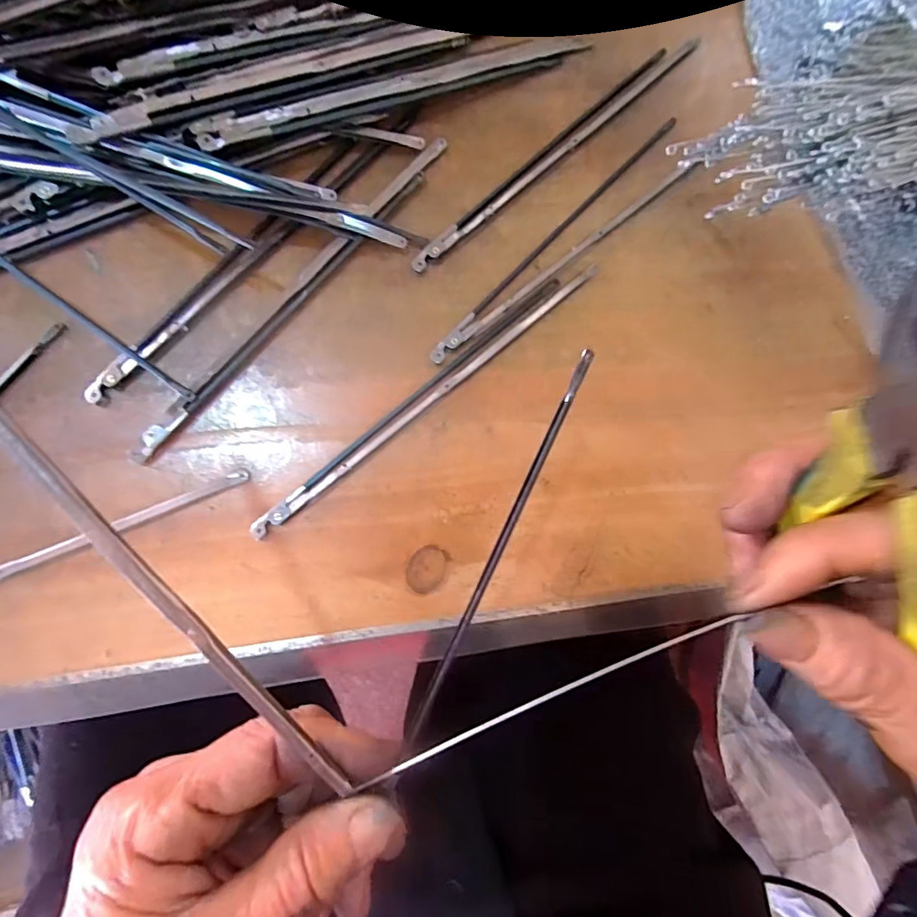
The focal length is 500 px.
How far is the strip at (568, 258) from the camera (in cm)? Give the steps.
Edges: (431, 358), (689, 165)
Actual size ≈ 14.9 cm
Apparent size = √((689 - 431)² + (358 - 165)²) = 322 px
Distance = focal length · actual size / apparent size = 500 · 14.9 / 322 = 23.1 cm
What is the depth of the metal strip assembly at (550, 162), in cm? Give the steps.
Edges: (412, 271), (690, 40)
Actual size ≈ 17.0 cm
Apparent size = √((690 - 412)² + (271 - 40)²) = 361 px
Distance = focal length · actual size / apparent size = 500 · 17.0 / 361 = 23.5 cm
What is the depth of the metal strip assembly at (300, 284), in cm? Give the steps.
Edges: (447, 140), (134, 461)
Actual size ≈ 19.1 cm
Apparent size = √((447 - 134)² + (461 - 140)²) = 448 px
Distance = focal length · actual size / apparent size = 500 · 19.1 / 448 = 21.3 cm
